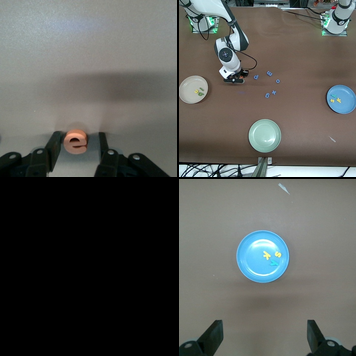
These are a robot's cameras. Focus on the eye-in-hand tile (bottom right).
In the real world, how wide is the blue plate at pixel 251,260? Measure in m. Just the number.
0.199
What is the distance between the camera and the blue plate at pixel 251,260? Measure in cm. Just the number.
55.5
